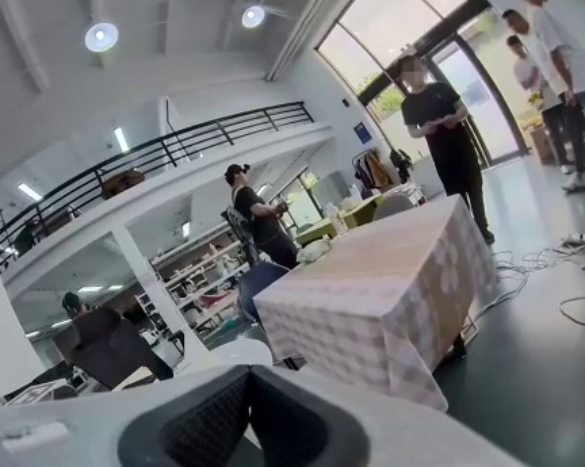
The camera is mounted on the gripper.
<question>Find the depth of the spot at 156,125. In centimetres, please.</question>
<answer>The z-distance from the camera to the spot at 156,125 is 386.1 cm.</answer>
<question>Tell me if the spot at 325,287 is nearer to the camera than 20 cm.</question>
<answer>no</answer>
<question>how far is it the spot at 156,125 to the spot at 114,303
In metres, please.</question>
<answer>A straight line from the spot at 156,125 to the spot at 114,303 would be 4.488 m long.</answer>
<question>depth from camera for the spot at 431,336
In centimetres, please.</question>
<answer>Measured from the camera, the spot at 431,336 is 39.3 cm away.</answer>
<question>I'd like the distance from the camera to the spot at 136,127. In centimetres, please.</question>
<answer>Looking through the camera, the spot at 136,127 is about 348.5 cm away.</answer>
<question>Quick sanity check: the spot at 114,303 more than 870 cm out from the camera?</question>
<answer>no</answer>
